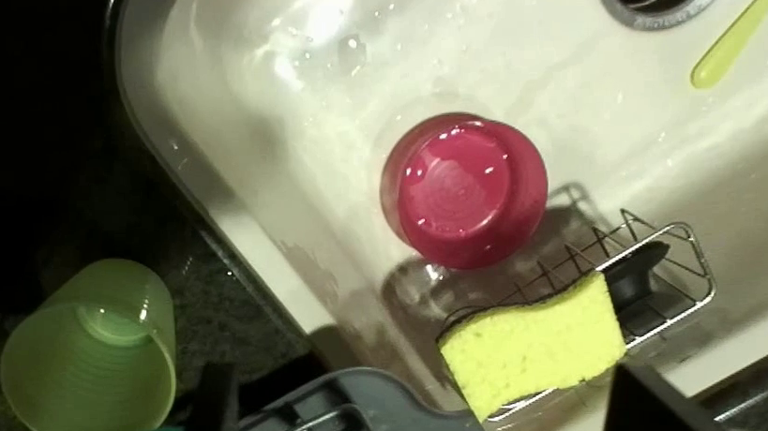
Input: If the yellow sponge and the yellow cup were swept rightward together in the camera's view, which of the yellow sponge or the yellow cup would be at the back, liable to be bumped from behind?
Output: the yellow cup
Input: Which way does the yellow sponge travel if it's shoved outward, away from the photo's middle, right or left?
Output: right
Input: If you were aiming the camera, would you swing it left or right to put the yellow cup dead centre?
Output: left
